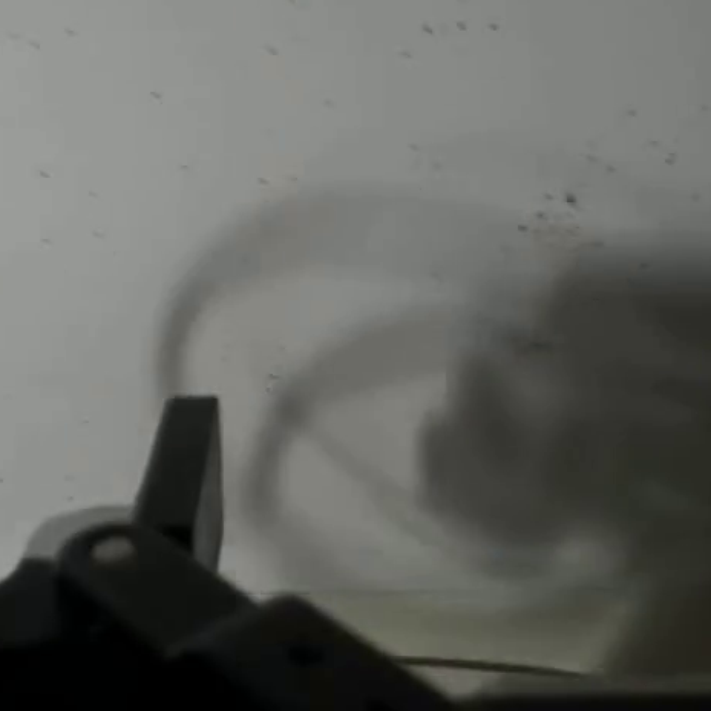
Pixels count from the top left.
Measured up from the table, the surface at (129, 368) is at 0.0 centimetres.
